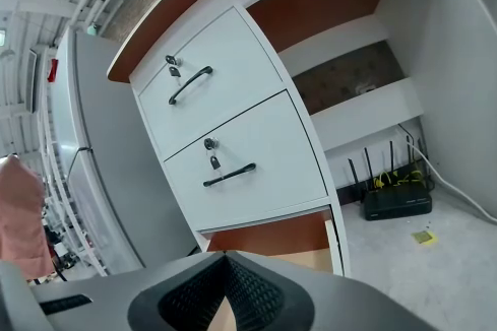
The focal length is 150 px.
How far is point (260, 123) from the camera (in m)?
0.22
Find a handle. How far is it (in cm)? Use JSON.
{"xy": [207, 69], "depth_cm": 22.5}
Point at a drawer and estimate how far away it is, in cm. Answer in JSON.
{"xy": [266, 136], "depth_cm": 22.5}
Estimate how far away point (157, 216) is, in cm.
66.3
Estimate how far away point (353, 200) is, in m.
0.56
